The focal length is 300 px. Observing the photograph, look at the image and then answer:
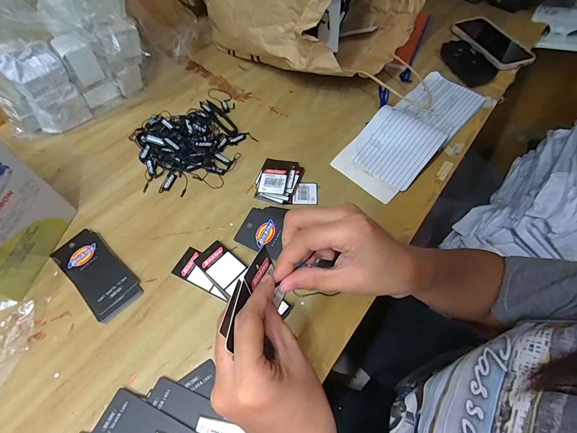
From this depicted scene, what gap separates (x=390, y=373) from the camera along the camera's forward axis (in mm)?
509

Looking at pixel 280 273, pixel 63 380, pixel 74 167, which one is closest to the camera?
pixel 280 273

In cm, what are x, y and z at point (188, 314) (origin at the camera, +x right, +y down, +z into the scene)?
(-11.0, 10.8, 33.4)

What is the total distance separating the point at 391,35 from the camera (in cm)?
51.4

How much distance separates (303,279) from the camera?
8.32 inches

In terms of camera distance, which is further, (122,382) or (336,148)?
(336,148)

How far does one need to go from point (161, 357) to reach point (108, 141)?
33.5cm

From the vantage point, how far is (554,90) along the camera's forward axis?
0.95m

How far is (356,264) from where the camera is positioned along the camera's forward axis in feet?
0.67

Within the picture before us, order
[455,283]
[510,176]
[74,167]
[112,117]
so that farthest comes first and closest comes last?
[510,176] > [112,117] > [74,167] > [455,283]

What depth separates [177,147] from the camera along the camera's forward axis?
1.448ft

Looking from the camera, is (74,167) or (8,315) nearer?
(8,315)

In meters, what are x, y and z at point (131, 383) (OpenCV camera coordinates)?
(-0.154, 0.164, 0.298)

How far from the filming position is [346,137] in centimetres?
47.2

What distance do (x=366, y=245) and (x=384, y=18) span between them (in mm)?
514

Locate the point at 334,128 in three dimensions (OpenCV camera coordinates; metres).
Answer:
(0.074, -0.142, 0.490)

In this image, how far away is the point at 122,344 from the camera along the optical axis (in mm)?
316

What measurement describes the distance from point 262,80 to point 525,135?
3.415 ft

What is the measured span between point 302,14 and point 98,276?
411 millimetres

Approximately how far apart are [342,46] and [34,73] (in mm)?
478

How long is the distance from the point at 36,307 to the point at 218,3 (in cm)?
49.9

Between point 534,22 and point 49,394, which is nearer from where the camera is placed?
point 49,394

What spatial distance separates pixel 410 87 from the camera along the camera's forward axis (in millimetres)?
527
